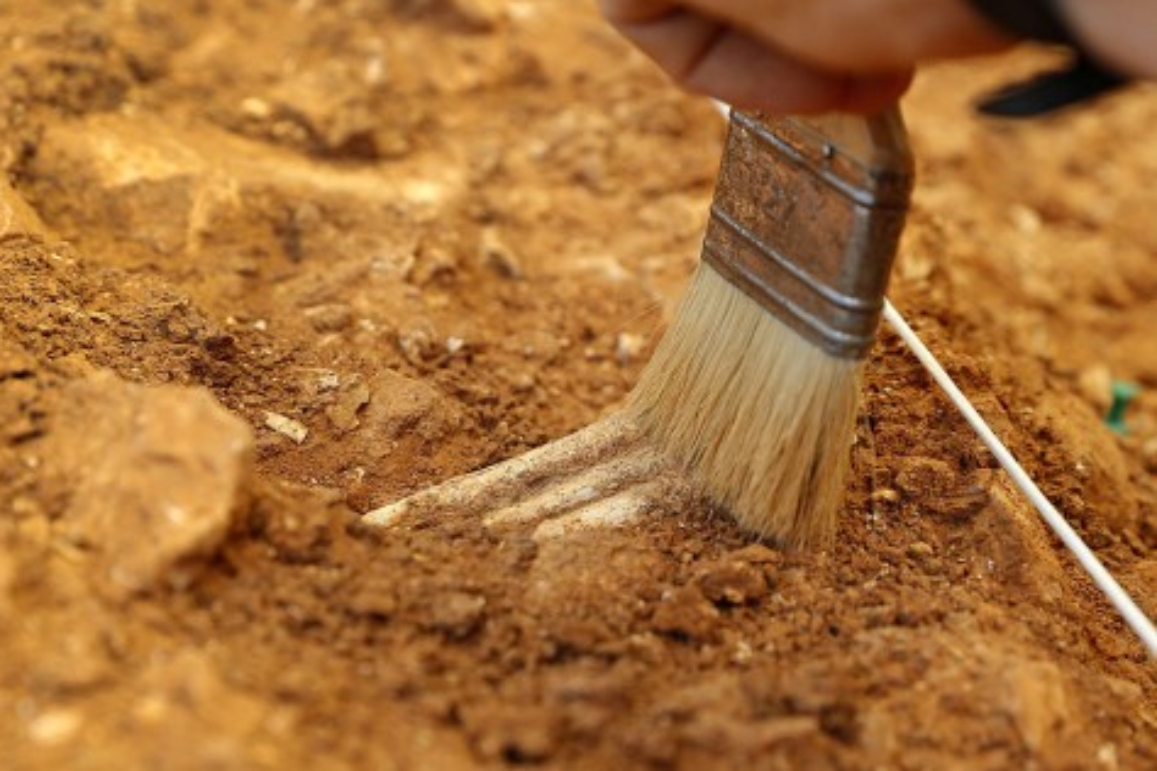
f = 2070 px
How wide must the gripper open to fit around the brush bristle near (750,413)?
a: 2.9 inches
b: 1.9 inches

b

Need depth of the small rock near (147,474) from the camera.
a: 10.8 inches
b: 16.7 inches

b

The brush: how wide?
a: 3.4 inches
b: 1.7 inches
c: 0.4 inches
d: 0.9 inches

b

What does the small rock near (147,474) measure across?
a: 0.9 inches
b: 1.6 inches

b

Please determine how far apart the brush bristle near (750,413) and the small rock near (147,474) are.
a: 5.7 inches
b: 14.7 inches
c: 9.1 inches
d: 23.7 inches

a

